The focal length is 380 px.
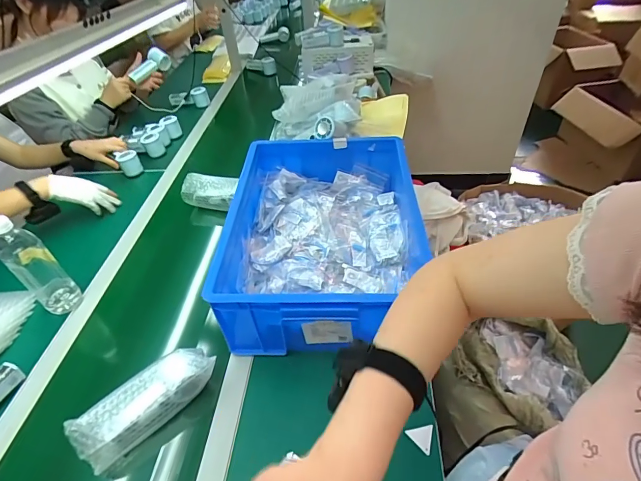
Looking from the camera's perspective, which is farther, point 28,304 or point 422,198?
point 422,198

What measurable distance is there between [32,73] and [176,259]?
0.91m

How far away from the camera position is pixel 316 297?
1.804 ft

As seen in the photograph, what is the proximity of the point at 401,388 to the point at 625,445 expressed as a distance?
141mm

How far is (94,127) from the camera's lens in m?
1.26

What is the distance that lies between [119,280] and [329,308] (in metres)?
1.55

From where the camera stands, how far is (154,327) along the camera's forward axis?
2.01 m

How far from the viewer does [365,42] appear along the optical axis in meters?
1.36

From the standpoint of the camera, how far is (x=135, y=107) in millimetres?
1339

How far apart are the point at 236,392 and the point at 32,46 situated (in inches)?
45.61

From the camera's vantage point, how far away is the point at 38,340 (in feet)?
2.42

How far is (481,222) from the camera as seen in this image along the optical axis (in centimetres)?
139.8

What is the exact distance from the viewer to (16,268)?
66.9 cm

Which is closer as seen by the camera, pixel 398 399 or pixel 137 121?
pixel 398 399

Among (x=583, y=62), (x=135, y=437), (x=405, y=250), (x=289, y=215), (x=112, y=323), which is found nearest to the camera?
(x=135, y=437)

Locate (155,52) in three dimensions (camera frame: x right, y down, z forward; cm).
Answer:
(-53.9, -61.3, 124.3)

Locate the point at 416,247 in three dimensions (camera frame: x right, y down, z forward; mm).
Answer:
(179, 14, 709)

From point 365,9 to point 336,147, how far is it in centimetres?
102.0

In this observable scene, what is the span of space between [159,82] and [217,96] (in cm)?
19.8

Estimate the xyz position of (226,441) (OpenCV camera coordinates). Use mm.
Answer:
(-161, 343, 655)

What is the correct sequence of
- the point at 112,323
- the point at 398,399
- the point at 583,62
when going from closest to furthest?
the point at 398,399
the point at 112,323
the point at 583,62

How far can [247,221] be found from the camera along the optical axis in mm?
766
